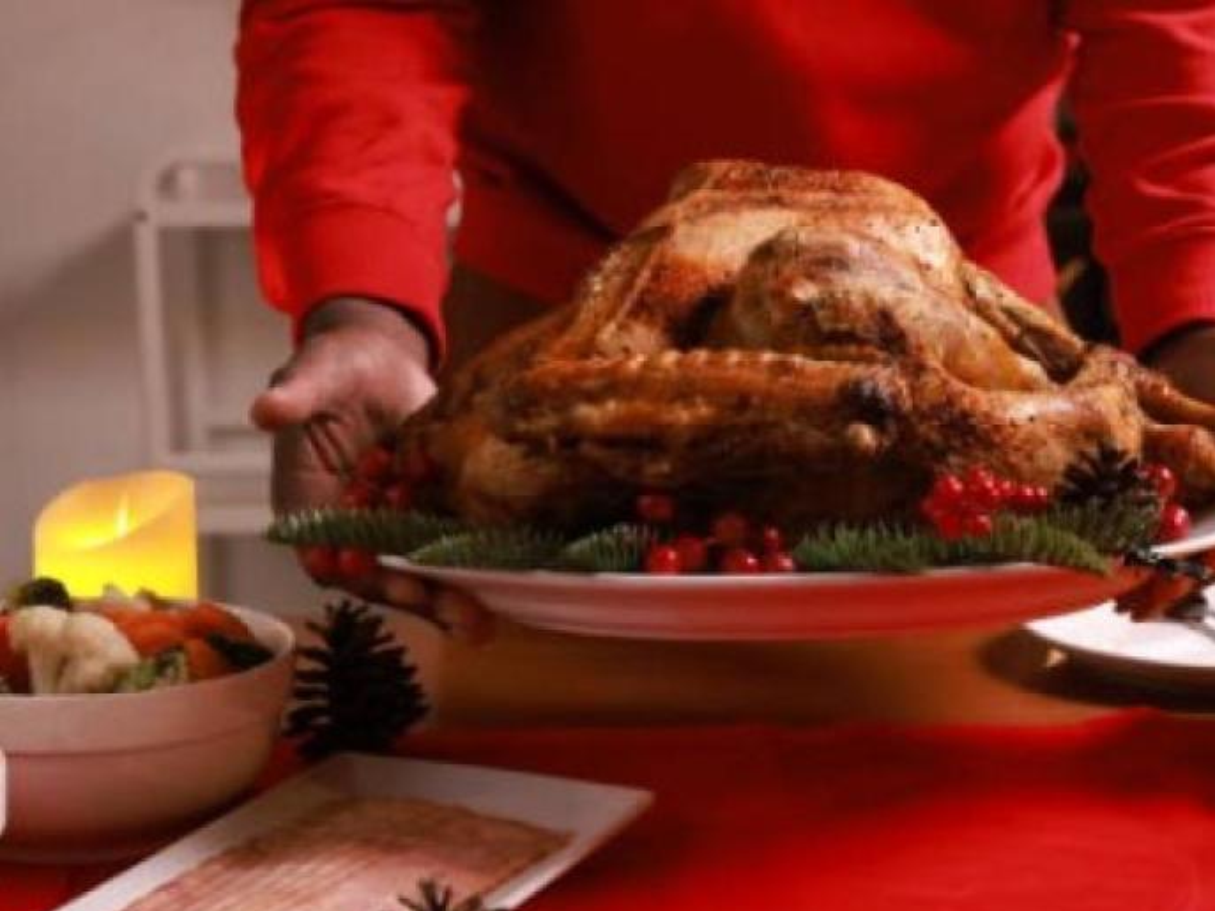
[request] How far away from the viewer does the roast turkey located at column 798, row 374 sit?
[reply] 4.3 ft
[request] How far is the white serving platter located at column 816, row 591 from me, looking through this camera?
[reply] 4.1 ft
[request] I want to know how far the pine sprig garnish located at column 947, row 551 is from the camera.
[reply] 4.1 ft
